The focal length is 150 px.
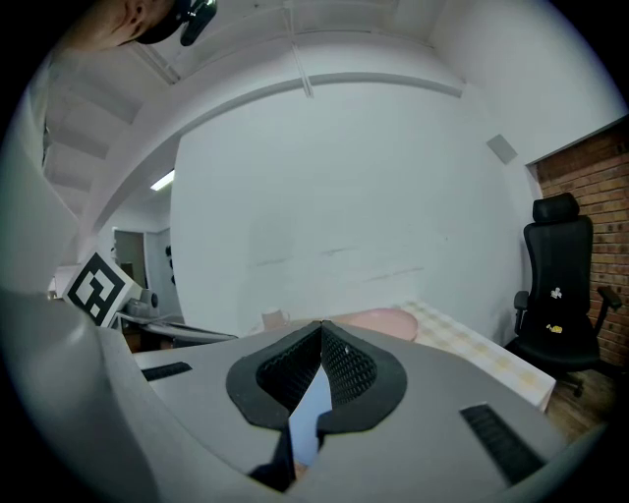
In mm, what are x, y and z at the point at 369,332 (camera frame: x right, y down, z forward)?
(31, 54, 87)

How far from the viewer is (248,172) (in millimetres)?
680

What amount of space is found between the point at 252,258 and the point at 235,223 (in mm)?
204

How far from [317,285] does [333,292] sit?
0.247ft

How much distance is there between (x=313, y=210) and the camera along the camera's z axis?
650mm

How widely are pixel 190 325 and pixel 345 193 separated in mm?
1186

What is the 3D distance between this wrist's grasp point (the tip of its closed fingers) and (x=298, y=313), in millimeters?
597

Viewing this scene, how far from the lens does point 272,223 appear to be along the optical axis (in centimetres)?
66.4

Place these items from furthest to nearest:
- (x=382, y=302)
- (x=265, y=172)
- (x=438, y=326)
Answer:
(x=265, y=172), (x=382, y=302), (x=438, y=326)

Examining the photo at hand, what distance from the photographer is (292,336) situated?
8.4 centimetres

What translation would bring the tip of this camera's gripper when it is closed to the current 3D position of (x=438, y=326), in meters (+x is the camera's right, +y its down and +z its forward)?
(0.378, 0.186, 0.257)

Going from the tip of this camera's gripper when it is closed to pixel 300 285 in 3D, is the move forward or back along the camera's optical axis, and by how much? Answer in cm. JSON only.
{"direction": "forward", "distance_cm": 54.2}

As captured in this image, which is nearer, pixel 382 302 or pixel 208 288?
pixel 382 302

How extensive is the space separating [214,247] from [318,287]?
0.583 metres

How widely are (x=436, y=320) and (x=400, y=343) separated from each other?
1.671 ft

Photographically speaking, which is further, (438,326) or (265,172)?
(265,172)

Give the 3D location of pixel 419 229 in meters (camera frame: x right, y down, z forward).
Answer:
(0.456, -0.099, 0.613)

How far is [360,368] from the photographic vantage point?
0.063 meters

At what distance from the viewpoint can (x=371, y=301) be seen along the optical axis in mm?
622

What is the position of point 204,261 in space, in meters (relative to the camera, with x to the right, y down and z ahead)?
(-0.635, 0.061, 0.693)

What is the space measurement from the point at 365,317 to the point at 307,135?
899mm

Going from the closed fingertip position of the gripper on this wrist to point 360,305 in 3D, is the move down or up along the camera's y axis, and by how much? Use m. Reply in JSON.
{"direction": "down", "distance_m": 0.189}

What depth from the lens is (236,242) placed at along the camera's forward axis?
67.8cm

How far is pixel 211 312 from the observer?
2.240 feet

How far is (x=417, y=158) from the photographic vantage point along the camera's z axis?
61.4 cm

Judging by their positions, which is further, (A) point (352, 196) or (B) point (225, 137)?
(B) point (225, 137)

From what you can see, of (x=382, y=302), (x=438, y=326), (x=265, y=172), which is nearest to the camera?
(x=438, y=326)
